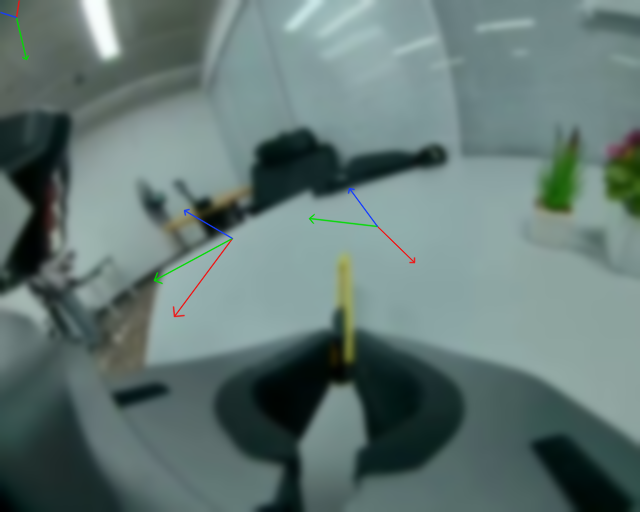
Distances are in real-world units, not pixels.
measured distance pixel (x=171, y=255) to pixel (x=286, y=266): 342.9 cm
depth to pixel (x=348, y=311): 12.4 cm
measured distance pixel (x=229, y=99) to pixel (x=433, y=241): 259.3 cm
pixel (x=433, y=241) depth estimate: 22.5 cm
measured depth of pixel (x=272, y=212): 57.5 cm
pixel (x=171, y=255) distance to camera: 275.8 cm
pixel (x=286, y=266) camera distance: 30.0 cm
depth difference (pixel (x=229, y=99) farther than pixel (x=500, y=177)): 138.5 cm
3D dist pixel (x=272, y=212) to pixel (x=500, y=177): 62.8 cm
